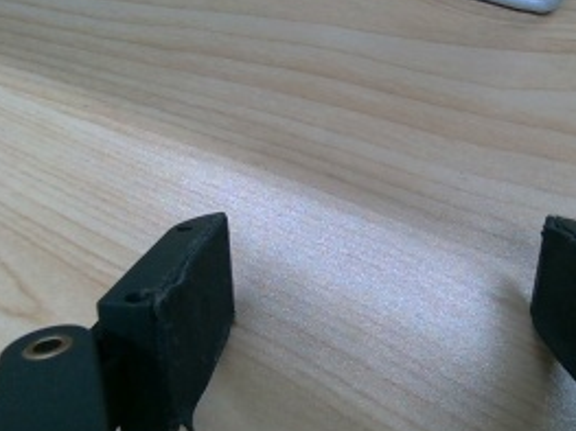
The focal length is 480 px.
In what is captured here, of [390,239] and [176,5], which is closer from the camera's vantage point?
[390,239]

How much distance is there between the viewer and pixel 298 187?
12.2 cm

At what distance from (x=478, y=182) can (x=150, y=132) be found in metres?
0.09

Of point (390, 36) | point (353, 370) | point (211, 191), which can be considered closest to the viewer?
point (353, 370)

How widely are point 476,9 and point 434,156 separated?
0.204 feet

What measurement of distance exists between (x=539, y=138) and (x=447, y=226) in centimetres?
3.9

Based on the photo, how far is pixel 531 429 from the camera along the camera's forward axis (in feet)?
0.28

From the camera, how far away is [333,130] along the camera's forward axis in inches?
5.12

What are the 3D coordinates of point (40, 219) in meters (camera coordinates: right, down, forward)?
(-0.060, 0.001, 0.125)

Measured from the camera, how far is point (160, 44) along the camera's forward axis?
15.3cm

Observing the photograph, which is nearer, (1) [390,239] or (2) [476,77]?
(1) [390,239]

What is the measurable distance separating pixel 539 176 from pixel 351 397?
0.241ft

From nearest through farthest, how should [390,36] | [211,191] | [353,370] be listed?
1. [353,370]
2. [211,191]
3. [390,36]

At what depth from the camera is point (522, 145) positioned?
12.1 centimetres

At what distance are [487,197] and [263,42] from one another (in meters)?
0.08

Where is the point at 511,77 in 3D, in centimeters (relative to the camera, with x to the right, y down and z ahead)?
(6.6, -4.1, 13.4)

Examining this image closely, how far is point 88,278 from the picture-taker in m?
0.12

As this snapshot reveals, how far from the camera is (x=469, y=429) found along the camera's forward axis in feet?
0.29

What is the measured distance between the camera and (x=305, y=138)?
129 mm

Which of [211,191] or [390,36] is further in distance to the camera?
[390,36]

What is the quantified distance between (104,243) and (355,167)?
6.4cm

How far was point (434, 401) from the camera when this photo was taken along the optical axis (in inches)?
3.62

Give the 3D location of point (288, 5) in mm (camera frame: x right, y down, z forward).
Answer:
(1, -68, 158)
